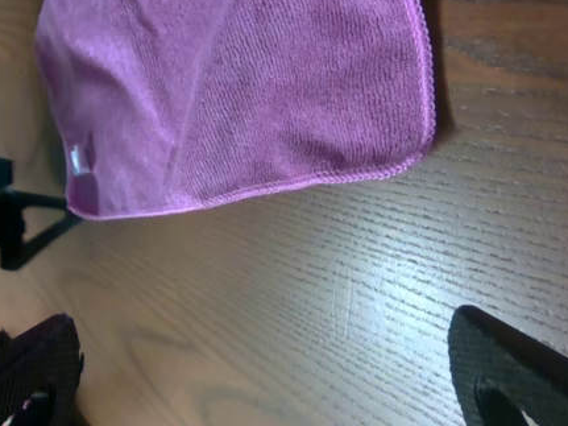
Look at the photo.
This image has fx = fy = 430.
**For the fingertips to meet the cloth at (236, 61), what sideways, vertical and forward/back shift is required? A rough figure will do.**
0 inches to the left; 2 inches up; 6 inches forward.

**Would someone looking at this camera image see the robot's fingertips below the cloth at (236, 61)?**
Yes.

